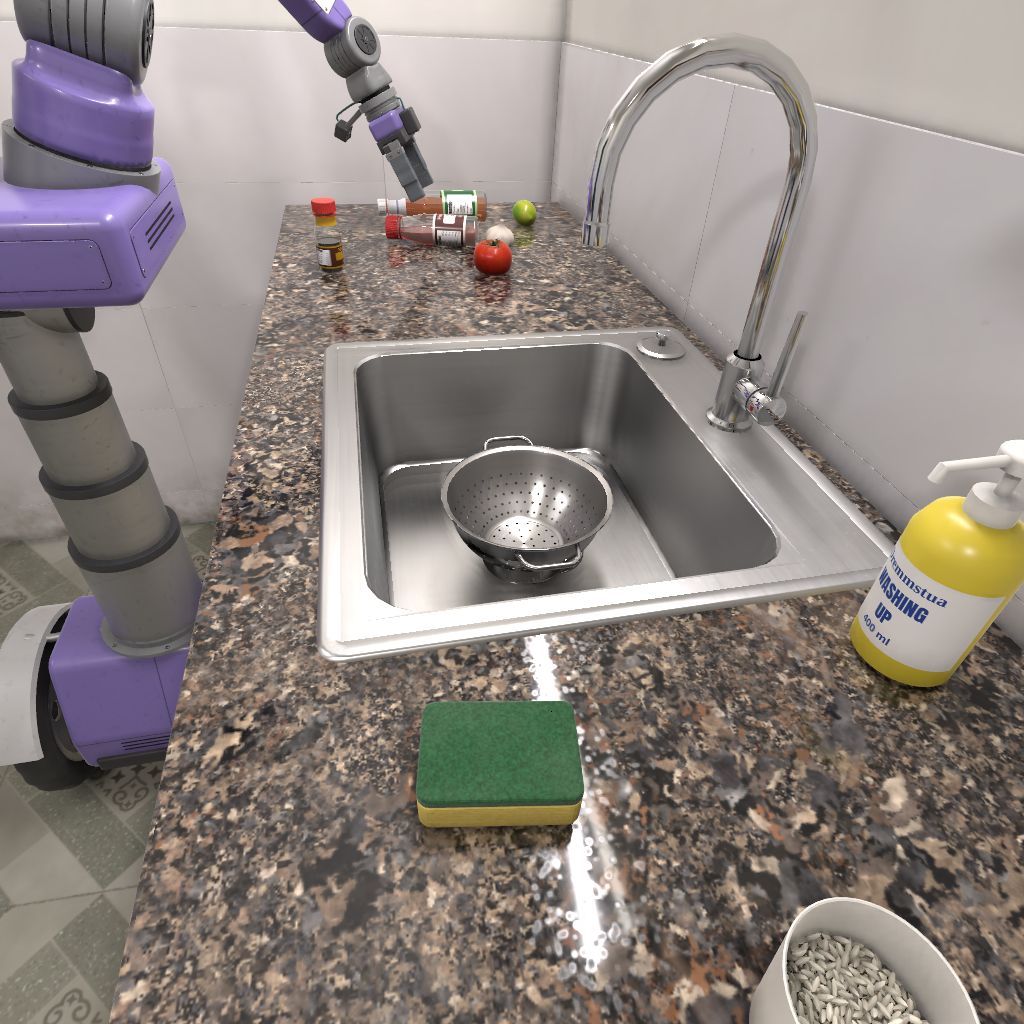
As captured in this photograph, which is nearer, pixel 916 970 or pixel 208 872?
pixel 916 970

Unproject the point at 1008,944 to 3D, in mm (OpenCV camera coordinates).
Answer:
(261, 228, 336)

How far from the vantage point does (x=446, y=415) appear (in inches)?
36.08

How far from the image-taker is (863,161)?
59.9 cm

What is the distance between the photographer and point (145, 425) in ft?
5.635

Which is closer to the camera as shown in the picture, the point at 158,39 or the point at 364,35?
the point at 364,35

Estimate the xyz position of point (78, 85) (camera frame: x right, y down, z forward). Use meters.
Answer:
(-0.460, -0.452, 0.676)

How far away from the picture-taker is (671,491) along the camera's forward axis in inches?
30.83

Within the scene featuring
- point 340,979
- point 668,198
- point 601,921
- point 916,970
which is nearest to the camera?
point 916,970

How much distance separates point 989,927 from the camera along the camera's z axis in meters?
0.342

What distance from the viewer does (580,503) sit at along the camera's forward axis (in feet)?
2.632

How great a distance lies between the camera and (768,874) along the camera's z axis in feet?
1.175

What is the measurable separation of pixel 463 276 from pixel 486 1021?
1022 mm

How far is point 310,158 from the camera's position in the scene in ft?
4.639

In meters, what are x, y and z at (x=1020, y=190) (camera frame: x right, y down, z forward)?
(0.367, -0.232, 0.461)

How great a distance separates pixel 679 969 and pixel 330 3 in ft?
4.107

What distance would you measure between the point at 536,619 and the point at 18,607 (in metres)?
1.756

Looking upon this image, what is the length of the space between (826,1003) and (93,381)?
1021mm

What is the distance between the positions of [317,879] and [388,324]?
74.8 cm

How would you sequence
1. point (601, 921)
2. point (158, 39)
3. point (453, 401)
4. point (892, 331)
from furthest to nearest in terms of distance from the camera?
1. point (158, 39)
2. point (453, 401)
3. point (892, 331)
4. point (601, 921)

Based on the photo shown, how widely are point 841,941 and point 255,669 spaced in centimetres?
37.9

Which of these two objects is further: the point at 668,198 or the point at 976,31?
the point at 668,198

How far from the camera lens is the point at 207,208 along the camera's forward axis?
1432 millimetres
